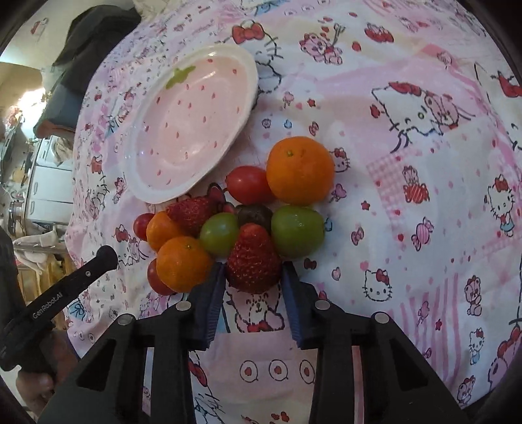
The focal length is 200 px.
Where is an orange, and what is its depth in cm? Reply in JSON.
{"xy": [299, 165], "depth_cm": 10.5}
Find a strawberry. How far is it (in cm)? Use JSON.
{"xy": [254, 262], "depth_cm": 10.8}
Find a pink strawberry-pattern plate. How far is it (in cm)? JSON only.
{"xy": [189, 119], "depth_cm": 20.6}
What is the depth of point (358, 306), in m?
0.090
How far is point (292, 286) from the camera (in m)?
0.089
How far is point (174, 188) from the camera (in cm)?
17.4
